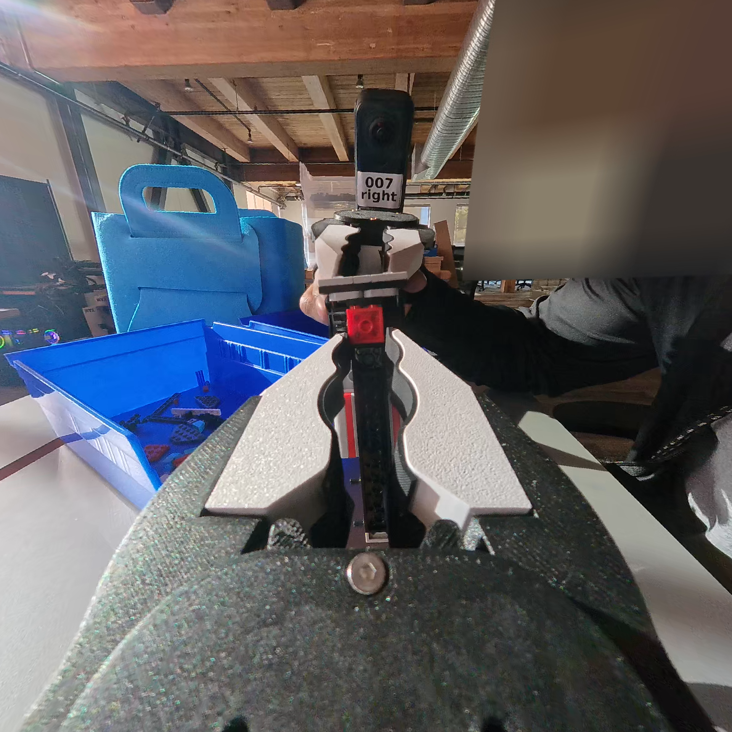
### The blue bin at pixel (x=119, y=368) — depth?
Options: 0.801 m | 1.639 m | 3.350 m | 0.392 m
0.392 m

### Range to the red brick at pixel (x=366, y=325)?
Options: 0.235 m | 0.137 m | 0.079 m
0.137 m

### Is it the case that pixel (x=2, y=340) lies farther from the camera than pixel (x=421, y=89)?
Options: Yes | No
No

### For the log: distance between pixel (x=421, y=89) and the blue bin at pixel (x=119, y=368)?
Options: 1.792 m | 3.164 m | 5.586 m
5.586 m

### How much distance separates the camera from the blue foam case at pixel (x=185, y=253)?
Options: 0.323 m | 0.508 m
0.508 m

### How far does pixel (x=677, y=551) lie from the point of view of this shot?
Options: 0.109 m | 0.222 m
0.222 m

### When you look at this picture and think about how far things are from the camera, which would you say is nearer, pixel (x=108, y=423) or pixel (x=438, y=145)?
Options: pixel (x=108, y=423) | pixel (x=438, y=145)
pixel (x=108, y=423)

